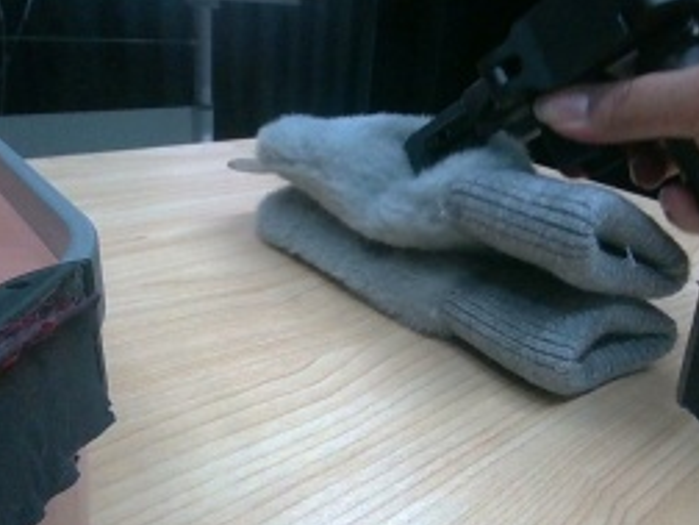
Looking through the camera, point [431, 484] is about 18.4 centimetres away.
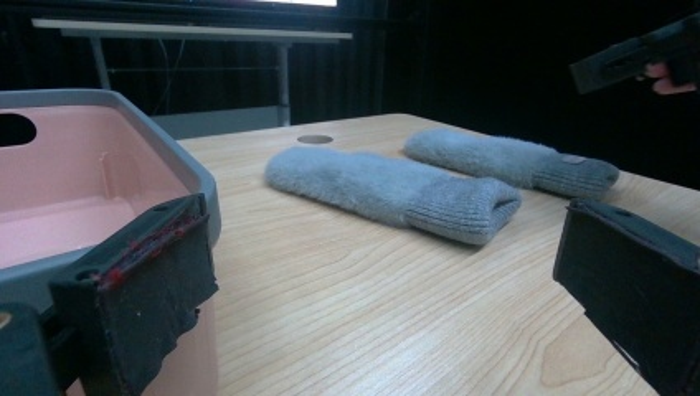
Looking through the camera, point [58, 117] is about 26.8 centimetres away.
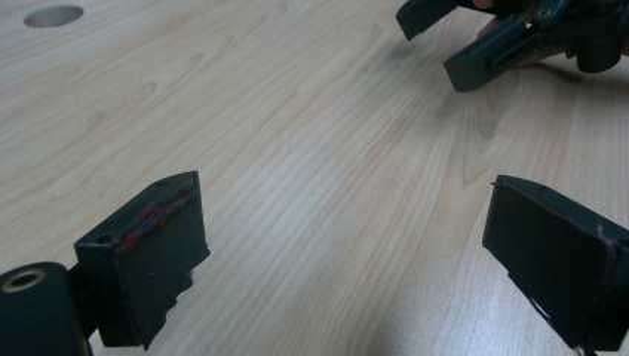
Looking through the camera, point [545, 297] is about 7.3 centimetres away.
